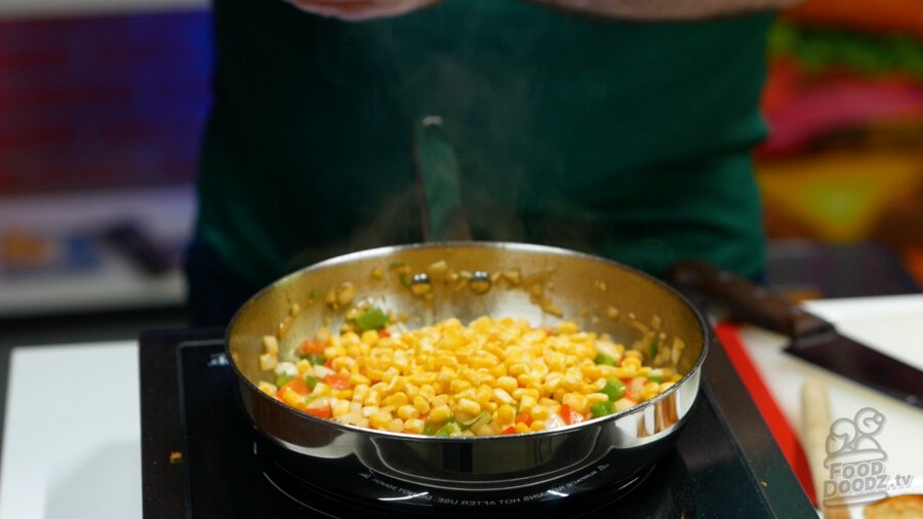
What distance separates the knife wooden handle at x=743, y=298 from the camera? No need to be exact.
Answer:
Roughly 1.01 m from the viewpoint.
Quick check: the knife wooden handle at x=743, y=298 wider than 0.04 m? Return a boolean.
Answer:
False
